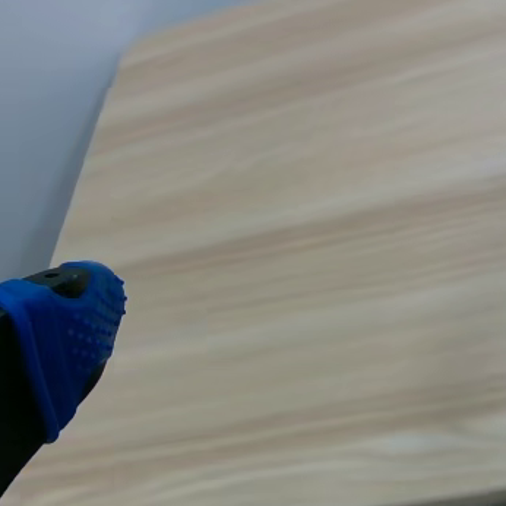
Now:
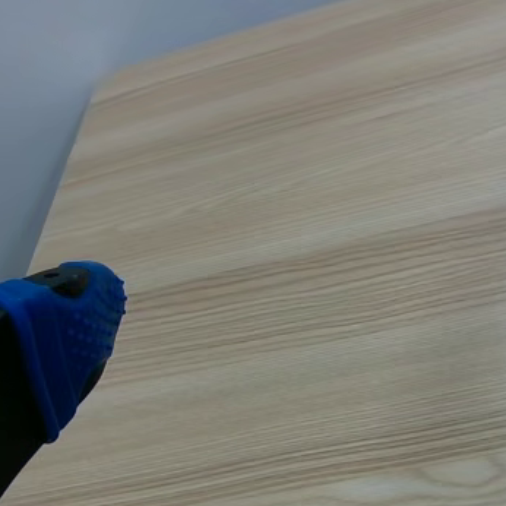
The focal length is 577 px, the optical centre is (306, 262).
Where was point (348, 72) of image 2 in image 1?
[377, 34]
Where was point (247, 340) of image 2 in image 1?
[279, 300]
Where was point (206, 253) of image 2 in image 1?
[236, 216]
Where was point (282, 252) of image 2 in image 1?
[313, 214]
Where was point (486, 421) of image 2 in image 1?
out of view
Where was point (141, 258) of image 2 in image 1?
[170, 221]
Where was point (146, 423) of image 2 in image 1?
[180, 381]
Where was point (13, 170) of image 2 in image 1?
[41, 137]
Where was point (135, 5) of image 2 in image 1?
out of view
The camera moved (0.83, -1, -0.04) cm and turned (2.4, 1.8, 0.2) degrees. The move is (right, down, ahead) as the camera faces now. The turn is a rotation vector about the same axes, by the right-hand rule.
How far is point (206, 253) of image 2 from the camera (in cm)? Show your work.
Same point in image 1: (236, 216)
Lens distortion: small
With the camera's turn undone = (236, 216) rotated by (-2.4, -1.8, -0.2) degrees = (218, 240)
Parallax in y = 240 - 253 = -13 px
Pixels from centre = 240 - 262 = -22 px
Depth = (focal length × move down - pixels from centre × move ahead) / parallax = (577 × (-1) - (-22) × (-0.04)) / (-13) = (-577 - 0.88) / (-13) = -577.88 / (-13) = 44.5 cm
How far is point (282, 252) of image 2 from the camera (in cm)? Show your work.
Same point in image 1: (313, 214)
Lens distortion: small
With the camera's turn undone = (313, 214) rotated by (-2.4, -1.8, -0.2) degrees = (295, 238)
Parallax in y = 238 - 252 = -14 px
Pixels from centre = 238 - 262 = -24 px
Depth = (focal length × move down - pixels from centre × move ahead) / parallax = (577 × (-1) - (-24) × (-0.04)) / (-14) = (-577 - 0.96) / (-14) = -577.96 / (-14) = 41.3 cm
